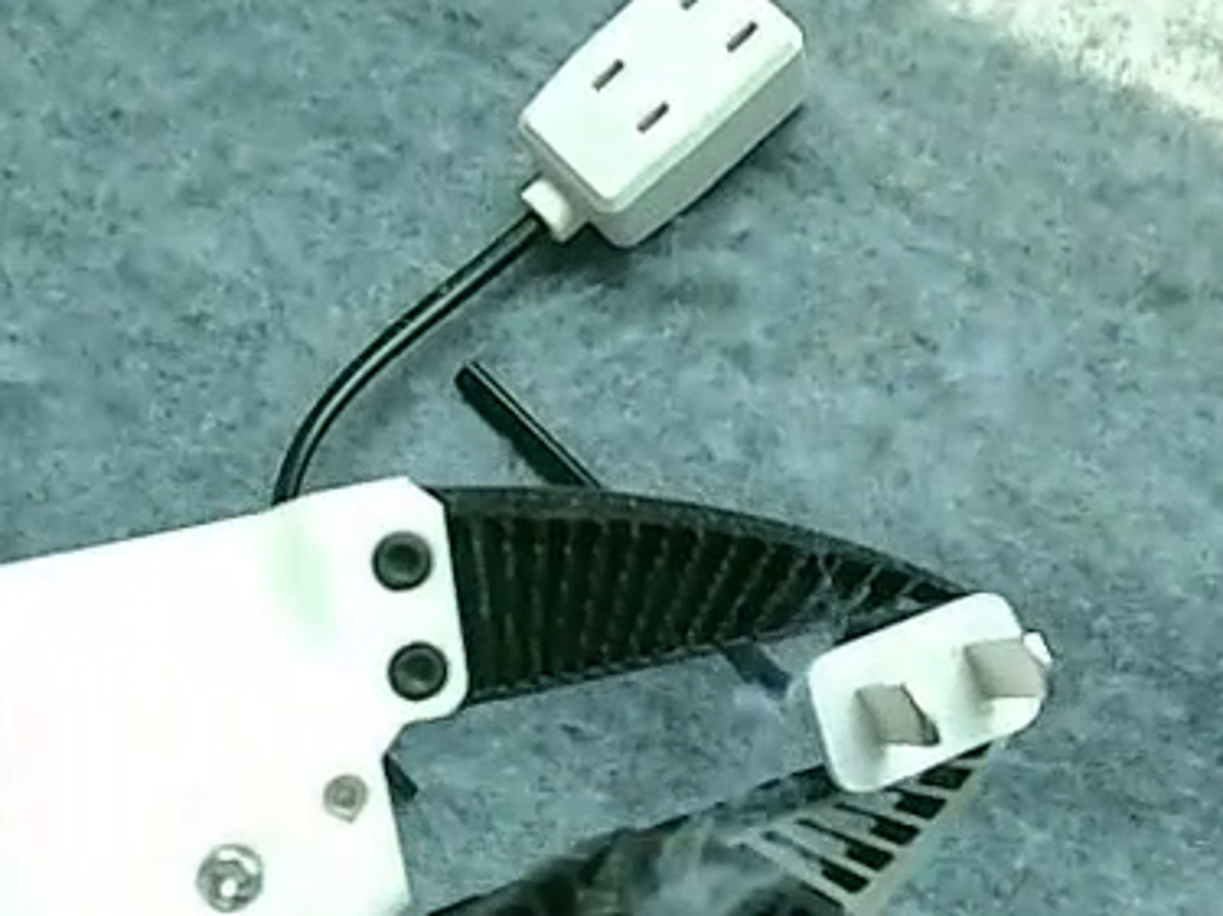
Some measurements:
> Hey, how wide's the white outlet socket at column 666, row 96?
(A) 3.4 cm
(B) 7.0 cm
A
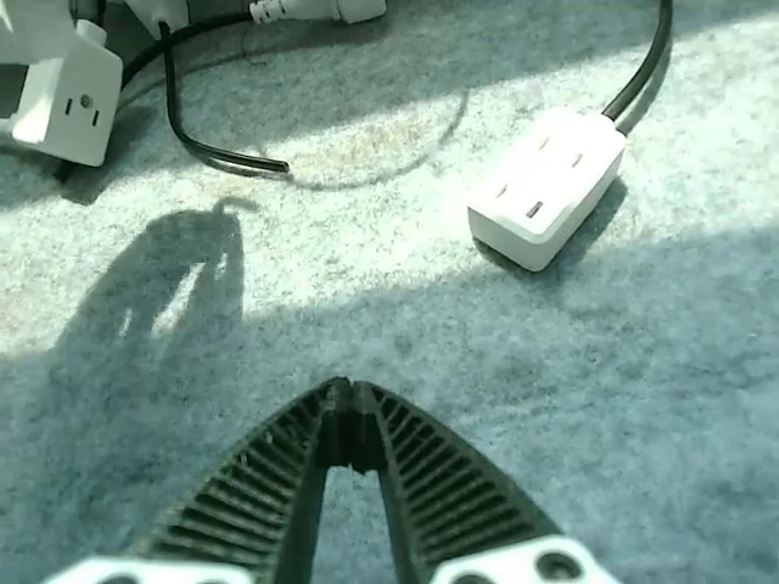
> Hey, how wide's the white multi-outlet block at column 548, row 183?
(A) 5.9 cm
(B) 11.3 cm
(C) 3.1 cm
C
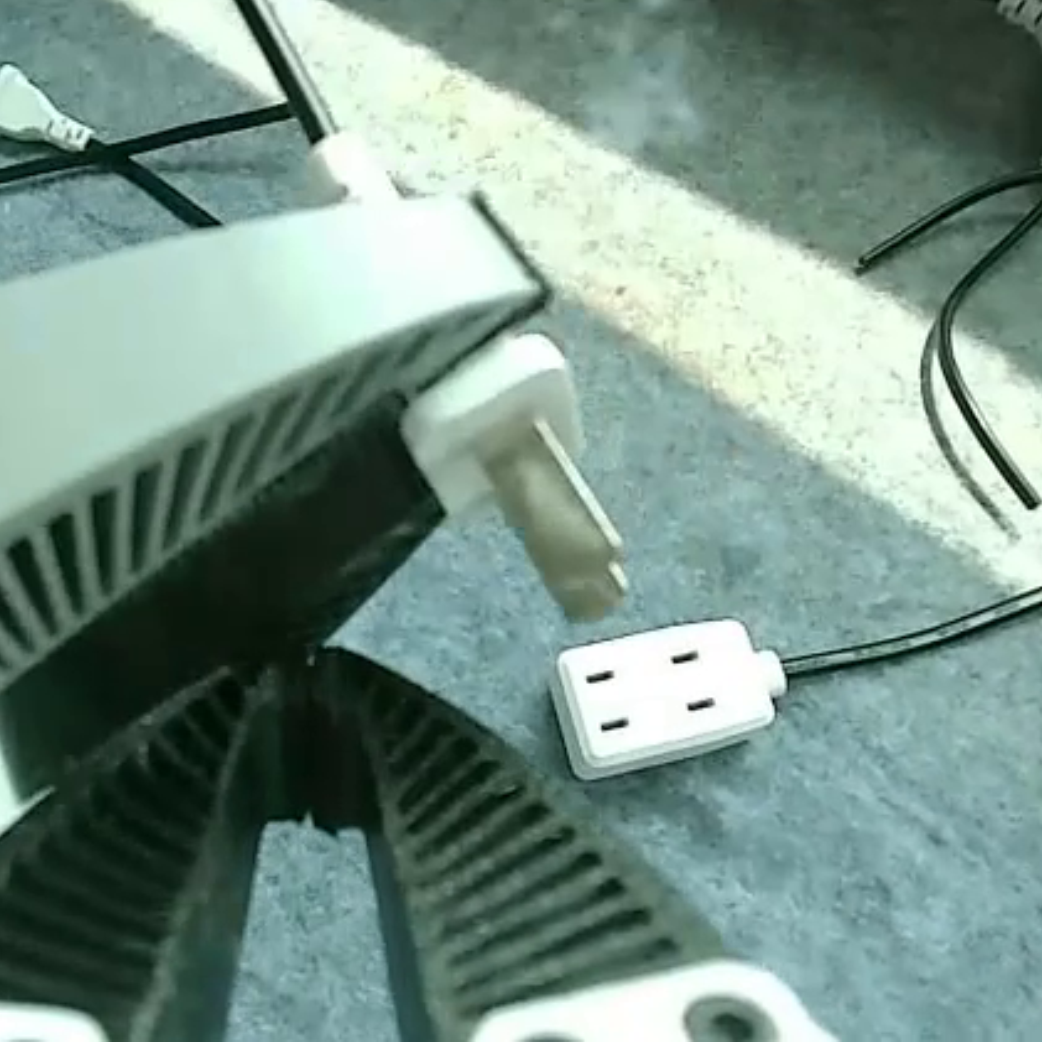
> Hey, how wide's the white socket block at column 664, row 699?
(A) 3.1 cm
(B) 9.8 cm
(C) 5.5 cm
A
